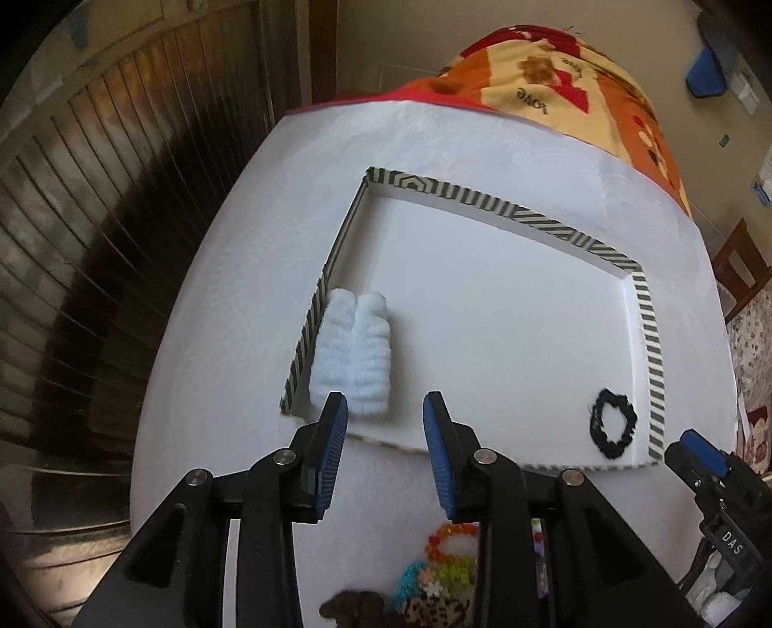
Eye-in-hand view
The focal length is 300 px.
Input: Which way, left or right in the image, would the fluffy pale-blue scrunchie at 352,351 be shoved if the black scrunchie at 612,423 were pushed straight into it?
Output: left
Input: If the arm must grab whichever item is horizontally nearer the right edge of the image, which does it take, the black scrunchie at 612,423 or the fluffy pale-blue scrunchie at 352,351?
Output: the black scrunchie
